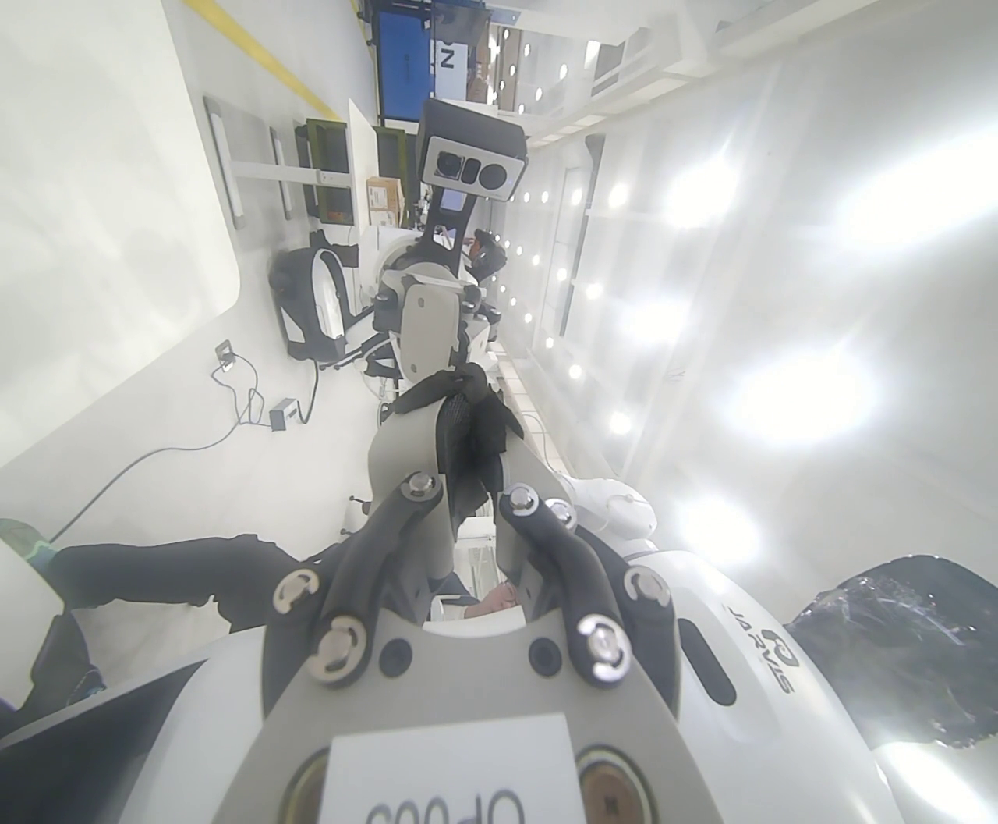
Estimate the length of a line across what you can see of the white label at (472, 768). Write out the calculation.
Real span ≈ 3.5 cm
Opposite edges: (328, 768), (575, 768)
Apparent span = 575 - 328 = 247 px
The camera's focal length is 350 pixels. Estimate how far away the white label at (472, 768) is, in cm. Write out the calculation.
Distance = focal length × real span / apparent span = 350 × 3.5 / 247 = 5.0 cm
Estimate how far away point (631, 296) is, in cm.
509.5
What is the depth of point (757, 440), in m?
3.809
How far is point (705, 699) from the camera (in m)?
0.298
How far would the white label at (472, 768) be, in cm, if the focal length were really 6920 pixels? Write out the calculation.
Distance = focal length × real span / apparent span = 6920 × 3.5 / 247 = 98.1 cm
